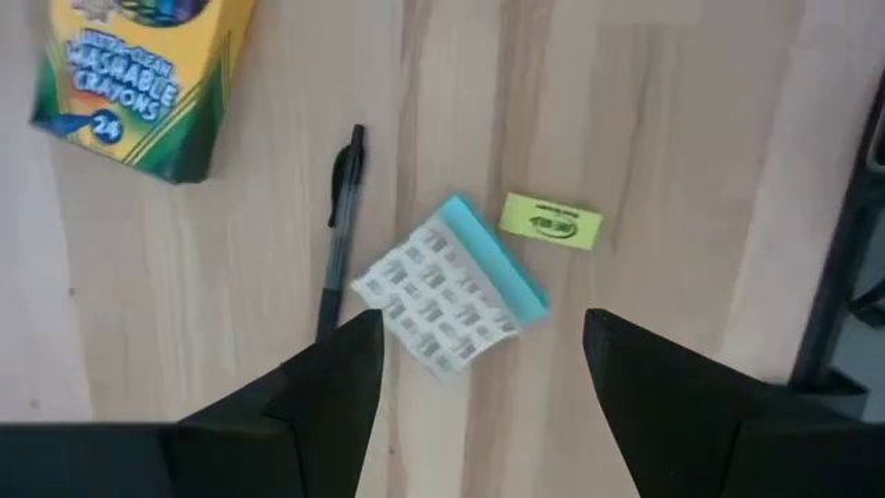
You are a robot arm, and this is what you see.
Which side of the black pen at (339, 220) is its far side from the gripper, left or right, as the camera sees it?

left

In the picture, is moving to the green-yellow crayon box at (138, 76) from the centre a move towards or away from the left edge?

towards

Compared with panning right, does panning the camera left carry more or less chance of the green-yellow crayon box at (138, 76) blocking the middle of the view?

more

